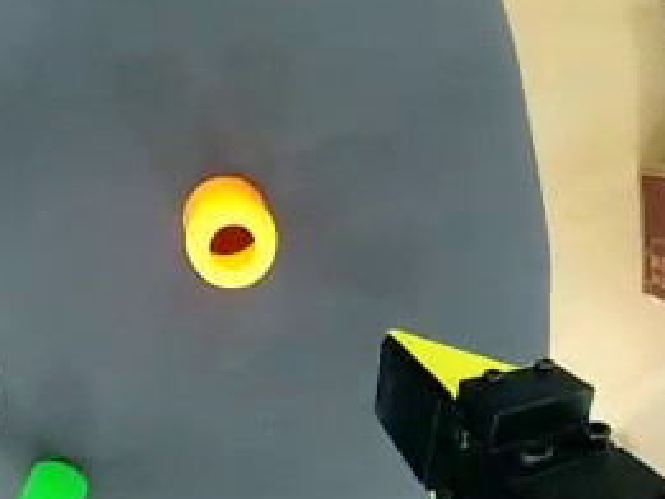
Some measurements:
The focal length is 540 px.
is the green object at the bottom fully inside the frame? no, it's cut off by the bottom edge of the photo.
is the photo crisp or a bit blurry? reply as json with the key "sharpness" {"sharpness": "a bit blurry"}
Could you estimate how far the orange cylinder located at (228, 232) is from the camera? (in millimeters) 178
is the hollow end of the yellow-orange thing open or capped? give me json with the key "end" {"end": "open"}
